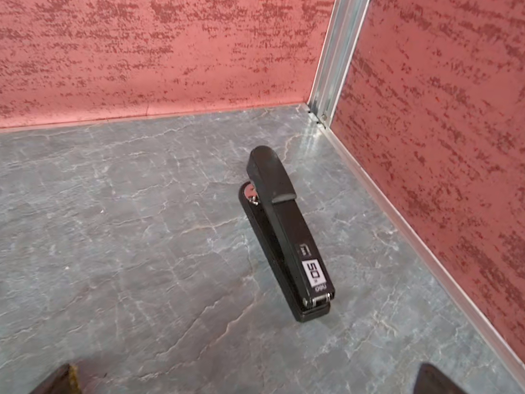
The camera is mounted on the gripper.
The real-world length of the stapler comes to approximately 148 mm.
